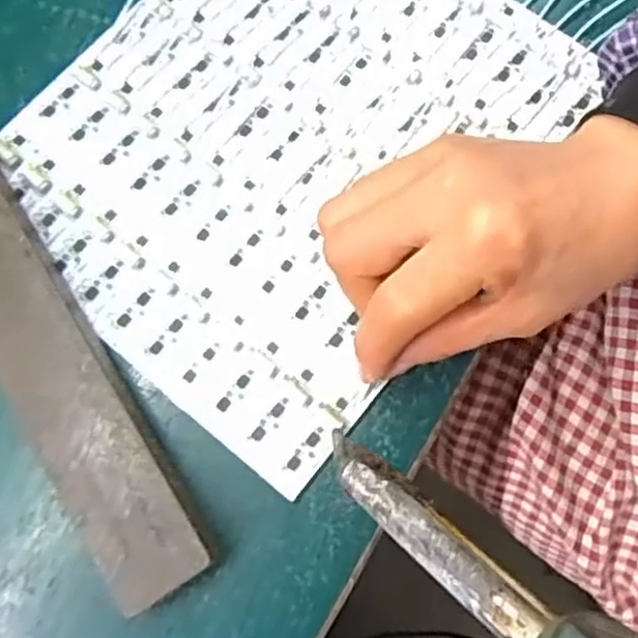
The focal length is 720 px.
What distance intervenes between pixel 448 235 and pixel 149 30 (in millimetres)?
190

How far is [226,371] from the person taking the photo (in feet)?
0.977

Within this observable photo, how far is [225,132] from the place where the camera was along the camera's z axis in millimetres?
318

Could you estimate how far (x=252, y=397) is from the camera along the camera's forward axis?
0.295m

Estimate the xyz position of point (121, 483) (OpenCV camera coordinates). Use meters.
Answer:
(-0.069, 0.058, 0.281)

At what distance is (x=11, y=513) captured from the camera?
299 millimetres

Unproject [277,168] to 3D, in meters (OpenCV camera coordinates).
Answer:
(-0.017, -0.065, 0.312)

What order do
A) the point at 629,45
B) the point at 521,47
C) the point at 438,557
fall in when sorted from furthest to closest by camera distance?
the point at 521,47, the point at 629,45, the point at 438,557

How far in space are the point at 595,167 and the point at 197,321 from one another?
0.167 m

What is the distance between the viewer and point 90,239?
1.031 feet

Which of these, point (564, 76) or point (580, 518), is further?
point (580, 518)

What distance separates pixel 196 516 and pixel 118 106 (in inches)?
6.91

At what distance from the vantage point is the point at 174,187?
31.5 centimetres

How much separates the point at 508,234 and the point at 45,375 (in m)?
0.181

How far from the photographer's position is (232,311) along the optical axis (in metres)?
0.303

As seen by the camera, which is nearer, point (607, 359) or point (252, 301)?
point (252, 301)

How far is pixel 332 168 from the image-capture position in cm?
30.9

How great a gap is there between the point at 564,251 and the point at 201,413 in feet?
0.508

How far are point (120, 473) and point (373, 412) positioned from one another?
9.5cm

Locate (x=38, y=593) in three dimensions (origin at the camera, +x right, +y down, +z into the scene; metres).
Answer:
(-0.100, 0.099, 0.293)

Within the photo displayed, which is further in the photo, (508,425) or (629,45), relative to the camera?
(508,425)

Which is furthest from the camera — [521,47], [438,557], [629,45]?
[521,47]

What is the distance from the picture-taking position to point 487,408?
367 millimetres
